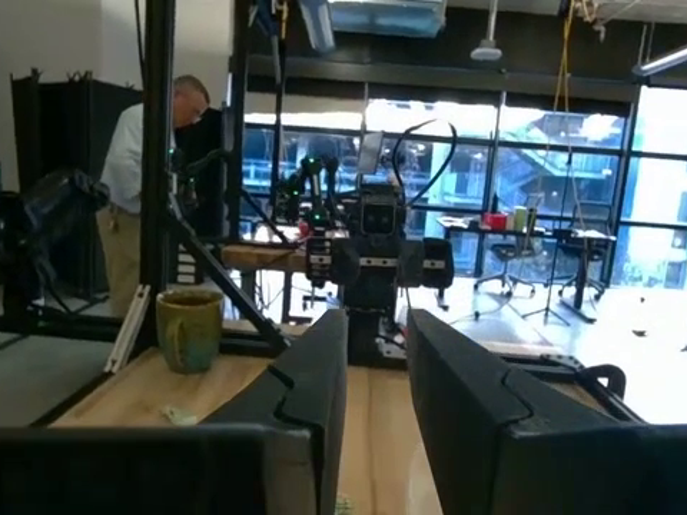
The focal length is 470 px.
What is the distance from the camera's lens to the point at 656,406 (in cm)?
259.0

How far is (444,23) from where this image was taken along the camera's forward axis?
444.0 cm

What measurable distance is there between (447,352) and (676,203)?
550.0 cm

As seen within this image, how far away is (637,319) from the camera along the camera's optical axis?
161.52 inches

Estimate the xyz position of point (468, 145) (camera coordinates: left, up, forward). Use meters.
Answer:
(-1.231, 1.108, 4.589)

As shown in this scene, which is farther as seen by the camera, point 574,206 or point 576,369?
point 574,206

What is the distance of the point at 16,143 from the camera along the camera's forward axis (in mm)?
3433

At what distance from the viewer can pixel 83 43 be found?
334.0 cm

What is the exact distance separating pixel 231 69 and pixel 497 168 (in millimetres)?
2668

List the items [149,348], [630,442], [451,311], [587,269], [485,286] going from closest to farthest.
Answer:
[630,442] < [149,348] < [451,311] < [587,269] < [485,286]

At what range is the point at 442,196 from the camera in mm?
4669

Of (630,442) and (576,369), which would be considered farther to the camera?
(576,369)

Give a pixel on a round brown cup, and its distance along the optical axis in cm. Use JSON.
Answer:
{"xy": [186, 329], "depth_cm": 65.3}

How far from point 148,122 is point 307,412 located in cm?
76.3

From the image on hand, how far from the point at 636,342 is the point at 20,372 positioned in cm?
421.7

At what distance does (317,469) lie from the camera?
63 millimetres

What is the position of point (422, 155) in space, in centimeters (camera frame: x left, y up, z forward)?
(-76.1, 98.5, 448.5)

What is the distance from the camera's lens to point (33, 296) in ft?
2.644
